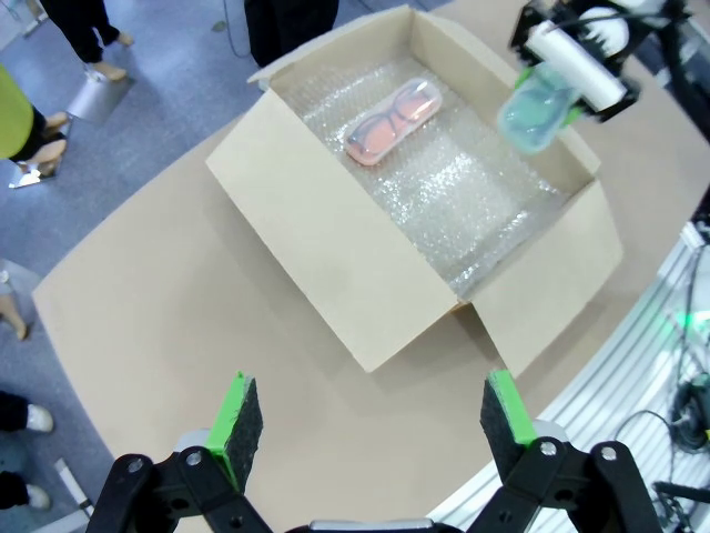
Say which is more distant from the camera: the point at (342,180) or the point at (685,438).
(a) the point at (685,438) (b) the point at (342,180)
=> (a)
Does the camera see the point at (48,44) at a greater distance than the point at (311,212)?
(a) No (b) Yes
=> (b)
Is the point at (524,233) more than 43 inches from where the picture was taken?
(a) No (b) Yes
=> (a)
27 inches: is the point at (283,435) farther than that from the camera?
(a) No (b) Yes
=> (a)
